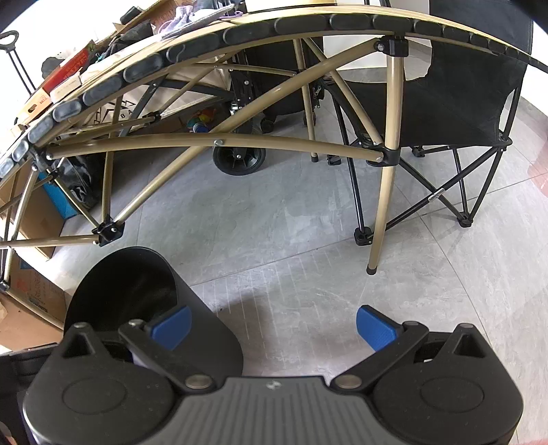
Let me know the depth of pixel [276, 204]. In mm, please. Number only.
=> 705
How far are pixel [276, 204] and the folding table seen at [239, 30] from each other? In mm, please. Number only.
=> 607
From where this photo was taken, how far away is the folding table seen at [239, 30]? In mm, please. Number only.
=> 98
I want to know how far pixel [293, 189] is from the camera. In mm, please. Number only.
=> 728
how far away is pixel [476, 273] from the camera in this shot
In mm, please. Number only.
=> 473
